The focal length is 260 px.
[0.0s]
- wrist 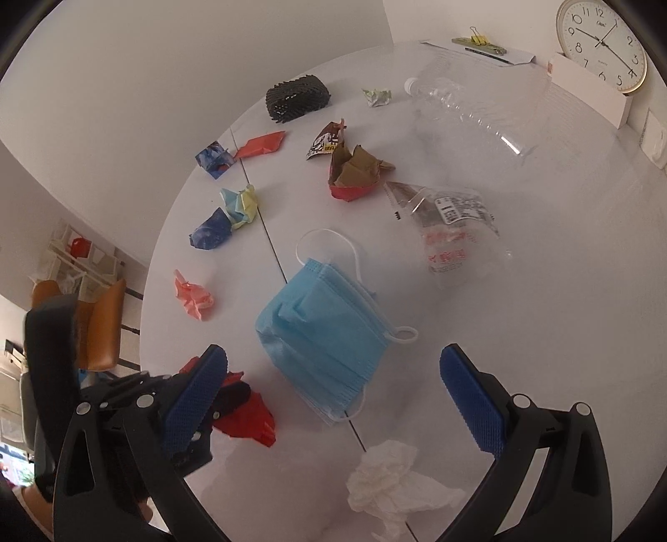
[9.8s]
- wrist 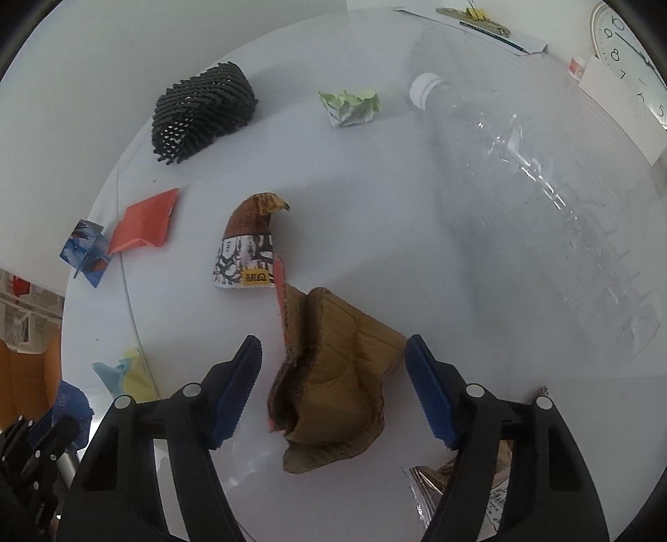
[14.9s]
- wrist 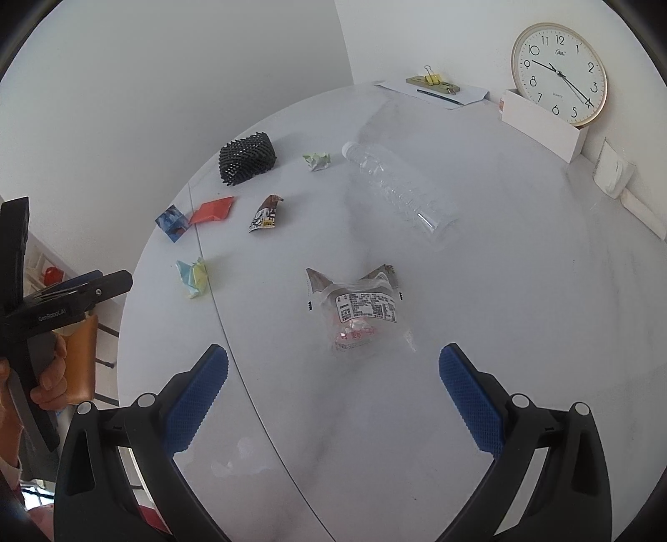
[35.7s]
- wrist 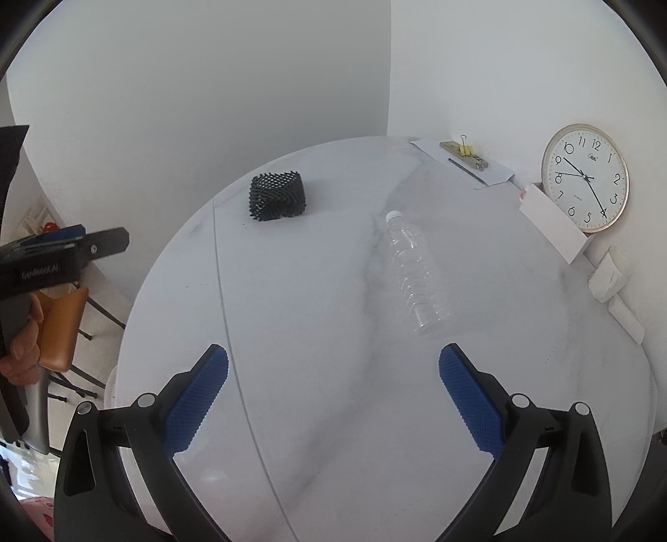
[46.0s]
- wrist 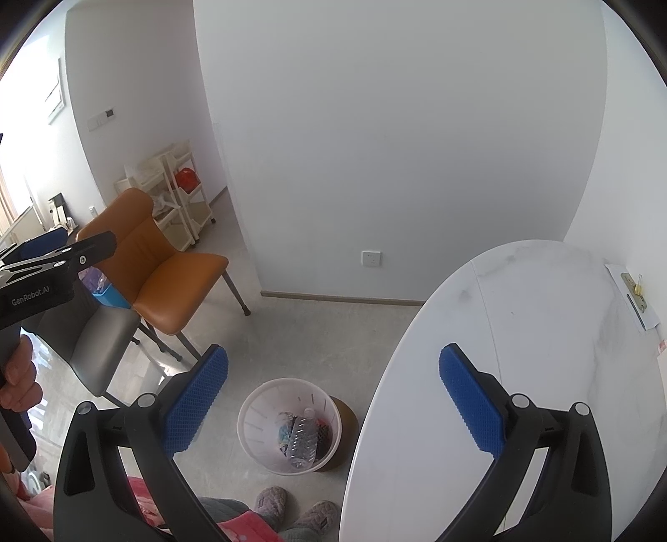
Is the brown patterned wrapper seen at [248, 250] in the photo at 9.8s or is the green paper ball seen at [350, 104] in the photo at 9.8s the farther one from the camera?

The green paper ball

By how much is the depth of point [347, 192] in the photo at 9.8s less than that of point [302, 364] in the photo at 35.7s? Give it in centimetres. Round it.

16 cm

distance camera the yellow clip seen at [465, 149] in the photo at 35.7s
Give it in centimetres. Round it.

About 64 cm

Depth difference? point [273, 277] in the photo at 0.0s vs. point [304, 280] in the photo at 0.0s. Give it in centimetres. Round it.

About 5 cm

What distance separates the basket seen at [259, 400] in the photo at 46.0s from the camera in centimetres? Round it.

About 60 cm

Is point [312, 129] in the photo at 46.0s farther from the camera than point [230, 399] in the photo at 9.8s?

Yes

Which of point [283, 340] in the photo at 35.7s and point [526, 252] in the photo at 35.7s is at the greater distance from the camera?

Point [526, 252] in the photo at 35.7s

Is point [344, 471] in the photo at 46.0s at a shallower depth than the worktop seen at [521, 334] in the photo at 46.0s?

No

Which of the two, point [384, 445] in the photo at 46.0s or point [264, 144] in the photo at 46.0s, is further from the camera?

Point [264, 144] in the photo at 46.0s

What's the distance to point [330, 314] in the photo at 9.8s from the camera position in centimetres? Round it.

About 11 cm

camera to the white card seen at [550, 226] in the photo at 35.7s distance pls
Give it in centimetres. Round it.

About 42 cm

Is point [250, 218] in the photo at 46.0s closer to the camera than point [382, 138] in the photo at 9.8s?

No

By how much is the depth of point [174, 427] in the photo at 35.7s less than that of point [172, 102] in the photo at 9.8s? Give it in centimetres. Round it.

12 cm

